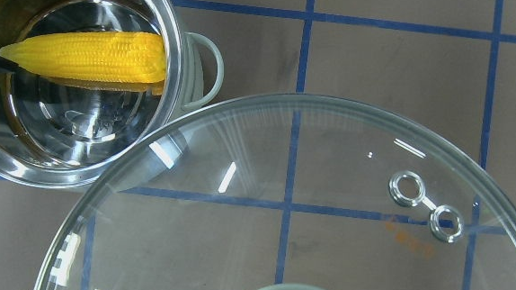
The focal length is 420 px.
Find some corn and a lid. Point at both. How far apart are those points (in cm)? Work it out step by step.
Corn: pixel (129, 58), depth ≈ 42.2 cm
Lid: pixel (333, 194), depth ≈ 50.1 cm
Gap across the image ≈ 26.1 cm
Depth gap = 50.1 − 42.2 = 7.9 cm
Distance = √(gap across the image² + depth gap²) = √(26.1² + 7.9²) = 27.3 cm
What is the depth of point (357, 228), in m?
0.507
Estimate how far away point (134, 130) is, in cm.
47.1
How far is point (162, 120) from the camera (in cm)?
38.9
